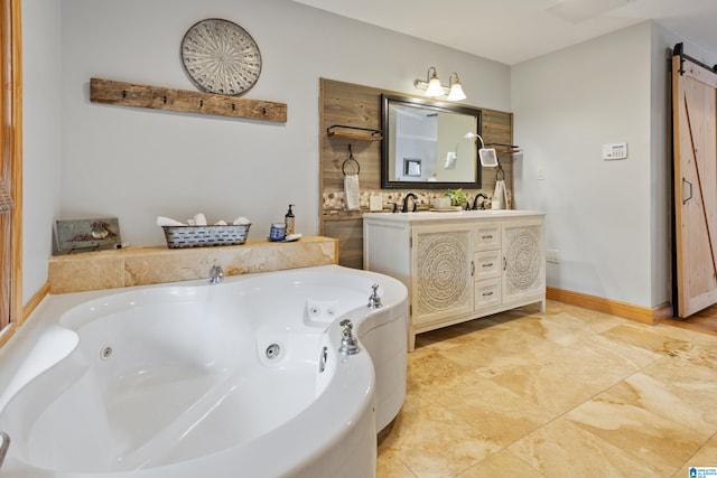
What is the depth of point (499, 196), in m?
3.686
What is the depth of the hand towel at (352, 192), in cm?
281.1
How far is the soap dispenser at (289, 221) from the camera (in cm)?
251.2
